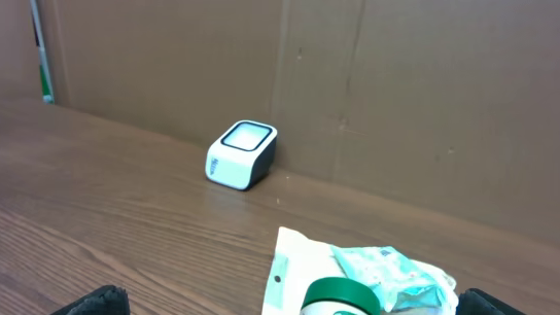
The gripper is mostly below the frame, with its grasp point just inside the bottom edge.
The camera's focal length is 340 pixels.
Question: How far is the green lid from my fingertips?
a) 0.8in
b) 7.1in
c) 3.5in
d) 1.7in
Answer: b)

